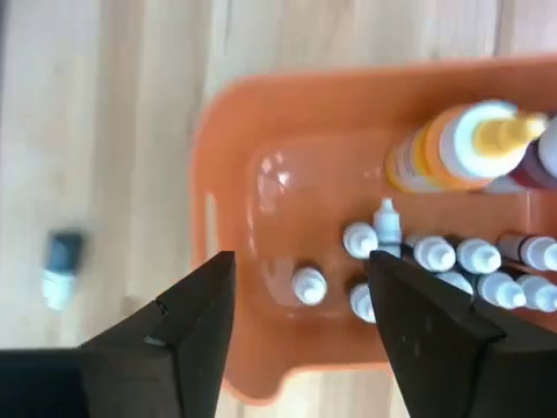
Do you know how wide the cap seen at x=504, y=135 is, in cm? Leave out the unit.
1

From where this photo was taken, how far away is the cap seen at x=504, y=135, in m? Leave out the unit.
0.13

